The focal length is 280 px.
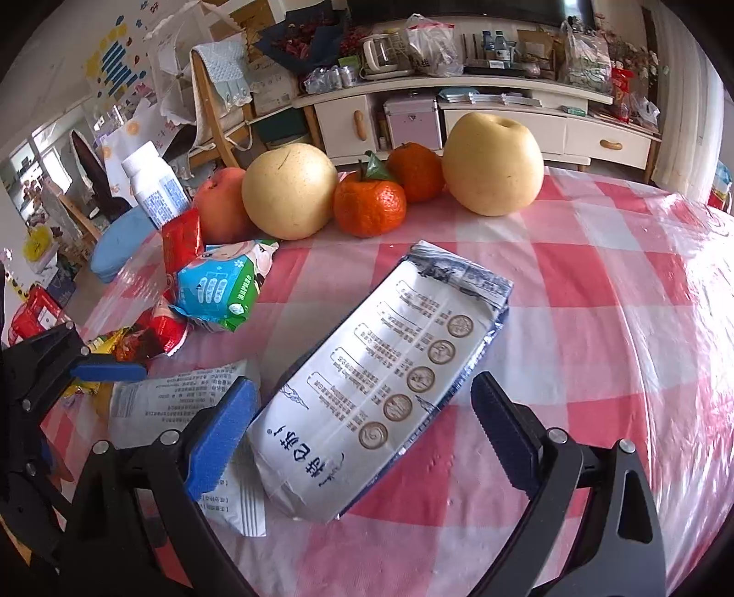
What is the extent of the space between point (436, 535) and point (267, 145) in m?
1.626

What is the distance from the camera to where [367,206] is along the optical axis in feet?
0.610

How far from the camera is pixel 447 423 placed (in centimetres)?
11.4

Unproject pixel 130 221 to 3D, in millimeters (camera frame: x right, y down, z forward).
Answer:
(-605, -204, 523)

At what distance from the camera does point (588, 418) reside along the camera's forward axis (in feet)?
0.304

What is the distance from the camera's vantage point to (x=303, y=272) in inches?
7.95

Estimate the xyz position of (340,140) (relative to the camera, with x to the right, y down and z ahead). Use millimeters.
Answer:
(-104, -731, 1140)

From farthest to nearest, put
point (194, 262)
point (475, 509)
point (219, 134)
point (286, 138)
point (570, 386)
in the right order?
point (286, 138) > point (219, 134) > point (194, 262) > point (570, 386) > point (475, 509)

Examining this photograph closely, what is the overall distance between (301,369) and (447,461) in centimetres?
7.5

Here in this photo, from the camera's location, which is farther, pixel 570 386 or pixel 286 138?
pixel 286 138

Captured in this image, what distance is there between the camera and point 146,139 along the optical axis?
84.6 cm

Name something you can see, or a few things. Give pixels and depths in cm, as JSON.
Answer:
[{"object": "silver pouch", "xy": [386, 386], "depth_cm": 10.9}, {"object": "pink checked table", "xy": [597, 276], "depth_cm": 13.9}]

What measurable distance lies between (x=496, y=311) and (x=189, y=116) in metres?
1.415

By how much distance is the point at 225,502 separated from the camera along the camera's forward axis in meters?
0.103

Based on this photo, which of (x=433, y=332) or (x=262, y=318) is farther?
(x=262, y=318)

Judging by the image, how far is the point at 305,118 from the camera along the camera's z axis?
44.48 inches

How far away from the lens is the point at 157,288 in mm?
249

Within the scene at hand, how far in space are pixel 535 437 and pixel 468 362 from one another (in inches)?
1.76
